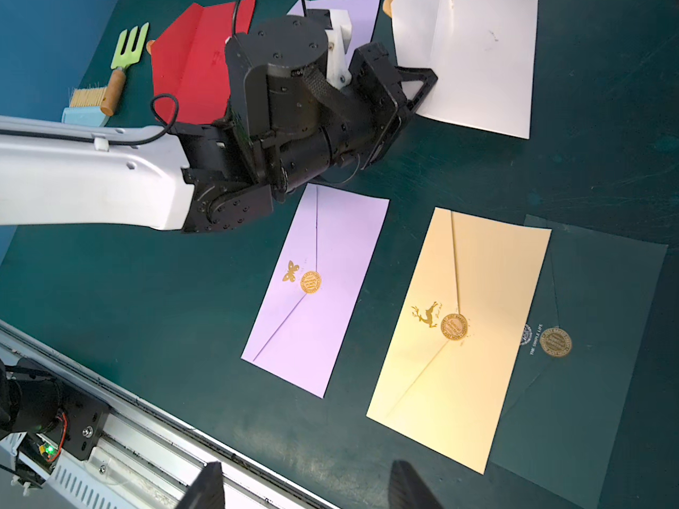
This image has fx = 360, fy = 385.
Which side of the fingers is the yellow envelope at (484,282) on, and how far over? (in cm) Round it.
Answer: 18cm right
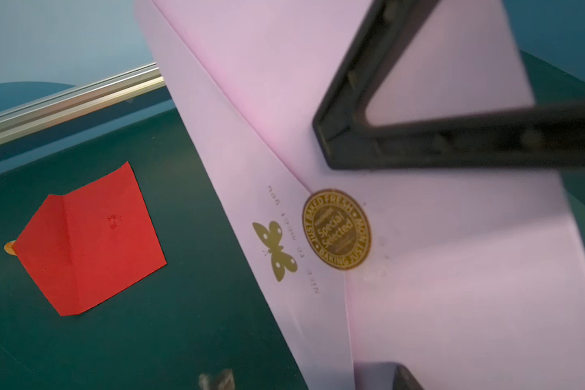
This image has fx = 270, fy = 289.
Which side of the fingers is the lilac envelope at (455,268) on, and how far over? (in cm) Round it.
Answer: 4cm right
